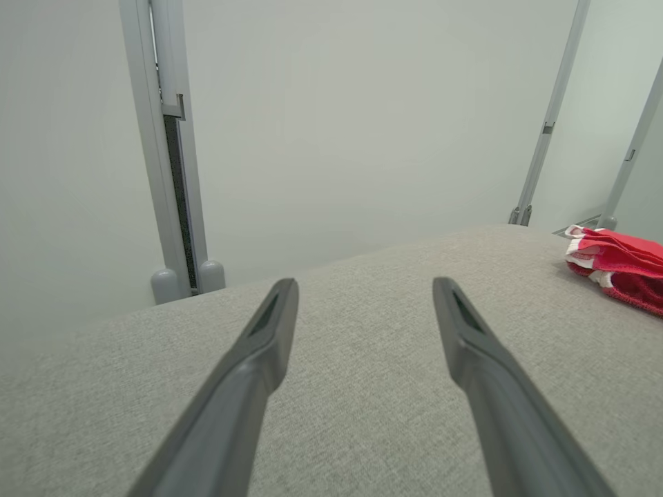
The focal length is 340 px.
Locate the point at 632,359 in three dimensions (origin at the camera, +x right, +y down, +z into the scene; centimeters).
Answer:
(22.9, 8.5, 22.5)

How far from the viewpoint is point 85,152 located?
18.84 inches

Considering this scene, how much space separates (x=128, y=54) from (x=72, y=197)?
19.9 cm

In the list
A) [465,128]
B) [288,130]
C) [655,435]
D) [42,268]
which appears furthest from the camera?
[465,128]

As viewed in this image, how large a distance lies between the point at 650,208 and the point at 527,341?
1.028m

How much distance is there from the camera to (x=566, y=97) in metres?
0.965

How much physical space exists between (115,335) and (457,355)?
10.18 inches

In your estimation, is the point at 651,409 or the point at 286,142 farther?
the point at 286,142

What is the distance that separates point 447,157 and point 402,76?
244 millimetres

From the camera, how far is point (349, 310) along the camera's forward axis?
28.0 centimetres

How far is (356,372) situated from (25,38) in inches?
20.09

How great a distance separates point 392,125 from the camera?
27.89 inches

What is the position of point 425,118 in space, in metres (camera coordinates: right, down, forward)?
(0.210, -0.289, 0.742)

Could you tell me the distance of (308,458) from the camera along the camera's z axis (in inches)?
6.33

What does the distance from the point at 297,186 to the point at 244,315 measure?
0.416 meters

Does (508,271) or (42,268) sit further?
(42,268)

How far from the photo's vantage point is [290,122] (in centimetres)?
60.0

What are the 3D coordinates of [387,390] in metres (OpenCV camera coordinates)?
(0.034, 0.085, 0.199)

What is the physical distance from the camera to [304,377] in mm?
211

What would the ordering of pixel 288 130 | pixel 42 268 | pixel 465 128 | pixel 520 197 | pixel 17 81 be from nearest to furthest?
1. pixel 17 81
2. pixel 42 268
3. pixel 288 130
4. pixel 465 128
5. pixel 520 197

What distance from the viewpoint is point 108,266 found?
548 millimetres

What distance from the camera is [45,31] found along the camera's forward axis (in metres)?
0.413

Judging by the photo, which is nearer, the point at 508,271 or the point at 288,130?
the point at 508,271
